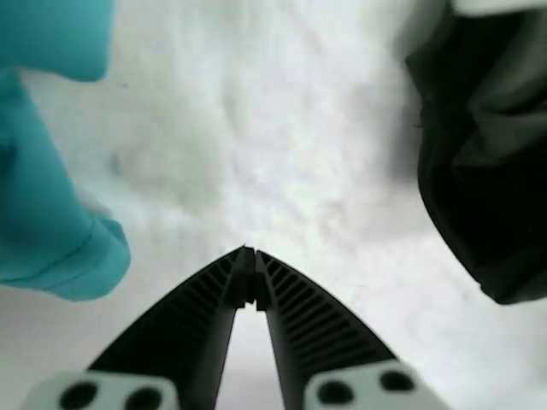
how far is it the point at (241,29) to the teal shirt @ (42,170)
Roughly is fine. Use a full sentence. The point at (241,29) and the teal shirt @ (42,170) sit about 0.06 m from each other.
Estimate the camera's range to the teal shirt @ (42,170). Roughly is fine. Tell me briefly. The teal shirt @ (42,170) is at a depth of 0.10 m.
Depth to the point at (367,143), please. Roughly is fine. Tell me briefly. The camera depth at the point at (367,143) is 0.12 m.
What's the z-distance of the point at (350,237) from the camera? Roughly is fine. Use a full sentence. In this image, the depth of the point at (350,237) is roughly 0.15 m.
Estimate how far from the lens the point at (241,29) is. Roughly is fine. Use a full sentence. The z-distance from the camera to the point at (241,29) is 0.10 m.
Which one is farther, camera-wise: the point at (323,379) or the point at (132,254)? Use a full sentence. Between the point at (323,379) and the point at (132,254), the greater distance from the camera belongs to the point at (132,254).
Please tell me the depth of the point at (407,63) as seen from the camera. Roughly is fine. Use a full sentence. Seen from the camera, the point at (407,63) lies at a depth of 0.10 m.
